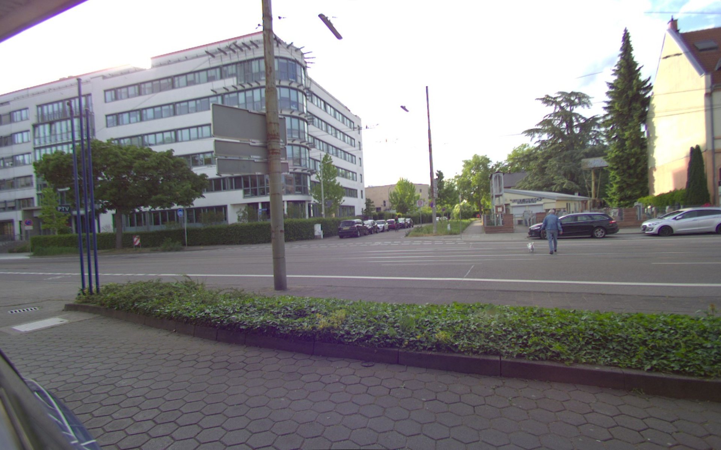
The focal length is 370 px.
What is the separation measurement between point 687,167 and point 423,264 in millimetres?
29254

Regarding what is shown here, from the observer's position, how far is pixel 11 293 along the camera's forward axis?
39.2ft

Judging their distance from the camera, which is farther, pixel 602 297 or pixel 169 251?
pixel 169 251

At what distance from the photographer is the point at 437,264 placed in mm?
13240

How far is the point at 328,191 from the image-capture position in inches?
1641

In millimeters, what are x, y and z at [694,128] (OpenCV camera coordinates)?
(25510, -6930, 28115)

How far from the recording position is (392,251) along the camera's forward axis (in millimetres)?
19564

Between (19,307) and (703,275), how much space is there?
16.5 meters

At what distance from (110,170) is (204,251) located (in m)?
14.2

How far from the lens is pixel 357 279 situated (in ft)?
36.4

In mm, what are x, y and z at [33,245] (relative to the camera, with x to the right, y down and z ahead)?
(-35425, 2356, 41273)

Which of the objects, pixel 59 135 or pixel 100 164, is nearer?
pixel 100 164

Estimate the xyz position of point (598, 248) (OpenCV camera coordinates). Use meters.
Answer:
(10.17, 0.98, 15.67)

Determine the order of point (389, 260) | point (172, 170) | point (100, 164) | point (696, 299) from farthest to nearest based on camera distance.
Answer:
point (172, 170)
point (100, 164)
point (389, 260)
point (696, 299)

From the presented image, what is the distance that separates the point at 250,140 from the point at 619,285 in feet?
30.3

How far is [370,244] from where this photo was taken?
85.5 feet

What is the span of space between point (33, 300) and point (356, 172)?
6199cm

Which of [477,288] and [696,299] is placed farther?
[477,288]

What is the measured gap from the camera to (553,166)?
67831mm

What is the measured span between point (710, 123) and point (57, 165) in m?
48.0

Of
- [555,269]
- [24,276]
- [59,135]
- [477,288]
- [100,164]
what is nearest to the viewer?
[477,288]

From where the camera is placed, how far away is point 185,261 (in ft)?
69.0

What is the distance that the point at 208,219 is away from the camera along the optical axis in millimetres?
40096
